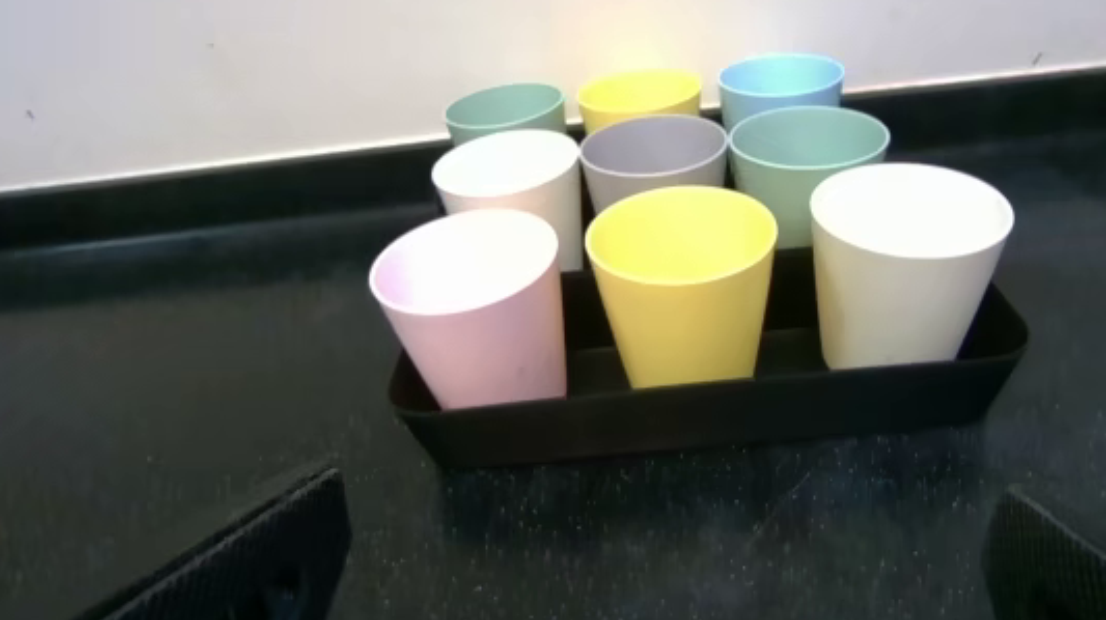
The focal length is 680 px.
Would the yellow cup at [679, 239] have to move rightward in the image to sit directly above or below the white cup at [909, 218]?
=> yes
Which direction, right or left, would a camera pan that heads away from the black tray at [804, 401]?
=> left
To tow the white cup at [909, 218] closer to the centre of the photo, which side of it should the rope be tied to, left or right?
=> left
